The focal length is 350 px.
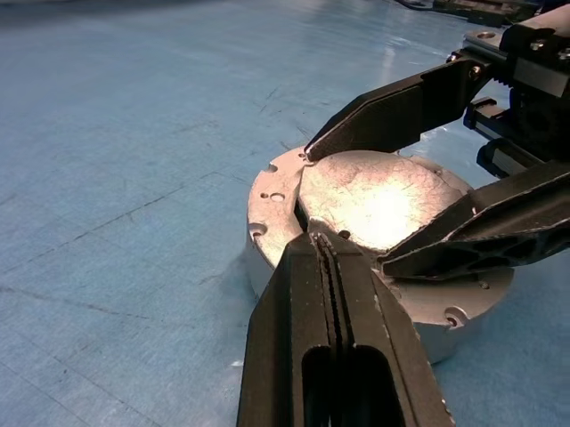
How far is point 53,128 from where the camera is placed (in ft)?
0.714

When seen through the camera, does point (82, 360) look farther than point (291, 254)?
Yes

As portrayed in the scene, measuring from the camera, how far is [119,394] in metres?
0.101

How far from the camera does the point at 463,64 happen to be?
13.7 centimetres

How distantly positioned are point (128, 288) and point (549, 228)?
135mm

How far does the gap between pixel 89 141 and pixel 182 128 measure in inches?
2.26

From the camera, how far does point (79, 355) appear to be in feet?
0.358

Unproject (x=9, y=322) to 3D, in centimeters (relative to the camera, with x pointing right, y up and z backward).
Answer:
(-9.2, -3.5, -11.5)

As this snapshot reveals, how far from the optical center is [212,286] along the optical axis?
13.6 cm

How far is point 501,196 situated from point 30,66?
0.368m

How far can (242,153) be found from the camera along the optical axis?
21.9 centimetres

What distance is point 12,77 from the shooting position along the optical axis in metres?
0.275

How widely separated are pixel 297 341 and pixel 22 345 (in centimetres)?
10.1

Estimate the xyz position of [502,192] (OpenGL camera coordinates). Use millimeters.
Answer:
(57, 7, -92)

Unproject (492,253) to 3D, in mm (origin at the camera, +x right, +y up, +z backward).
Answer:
(56, -10, -94)

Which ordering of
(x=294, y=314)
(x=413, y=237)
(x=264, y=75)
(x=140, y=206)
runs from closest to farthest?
(x=294, y=314) → (x=413, y=237) → (x=140, y=206) → (x=264, y=75)

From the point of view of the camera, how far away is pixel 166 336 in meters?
0.117

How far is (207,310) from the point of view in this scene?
0.127m

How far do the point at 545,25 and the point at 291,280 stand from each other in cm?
11.5

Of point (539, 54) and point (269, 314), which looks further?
point (539, 54)

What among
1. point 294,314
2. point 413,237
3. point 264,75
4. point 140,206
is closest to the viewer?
point 294,314

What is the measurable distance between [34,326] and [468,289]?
0.457ft

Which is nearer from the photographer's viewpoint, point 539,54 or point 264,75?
point 539,54
